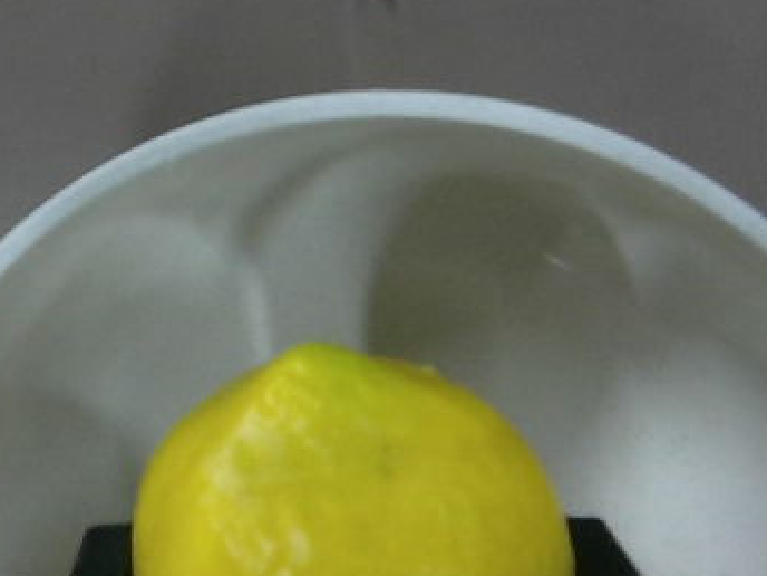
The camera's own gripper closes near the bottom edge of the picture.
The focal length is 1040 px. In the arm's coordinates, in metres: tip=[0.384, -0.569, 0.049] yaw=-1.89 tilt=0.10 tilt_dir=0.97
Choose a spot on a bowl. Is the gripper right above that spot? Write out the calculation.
Bowl: at (703, 394)
Where the gripper would land: (341, 572)
Error right in the picture ≈ 0.065 m
Error up in the picture ≈ 0.018 m
Picture right, in the arm's axes = (cos(yaw), sin(yaw)) = (cos(-1.89), sin(-1.89)) = (-0.314, -0.949)
Picture up, in the arm's axes = (-sin(yaw), cos(yaw)) = (0.949, -0.314)
Move = error right × picture right + error up × picture up = 0.065 × (-0.314, -0.949) + 0.018 × (0.949, -0.314) = (-0.003, -0.067) m
New position = tip + move = (0.384, -0.569) + (-0.003, -0.067) = (0.381, -0.636) m
Length of the move = √((-0.003)² + (-0.067)²) = 0.067 m
Lined up (within 0.02 m)? 0.067 ≥ 0.02, so no
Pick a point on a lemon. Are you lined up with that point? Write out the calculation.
Lemon: at (353, 557)
Where the gripper would land: (341, 572)
Error right in the picture ≈ 0.002 m
Error up in the picture ≈ 0.013 m
Picture right, in the arm's axes = (cos(yaw), sin(yaw)) = (cos(-1.89), sin(-1.89)) = (-0.314, -0.949)
Picture up, in the arm's axes = (-sin(yaw), cos(yaw)) = (0.949, -0.314)
Move = error right × picture right + error up × picture up = 0.002 × (-0.314, -0.949) + 0.013 × (0.949, -0.314) = (0.012, -0.006) m
New position = tip + move = (0.384, -0.569) + (0.012, -0.006) = (0.396, -0.575) m
Length of the move = √(0.012² + (-0.006)²) = 0.013 m
Lined up (within 0.02 m)? 0.013 < 0.02, so yes
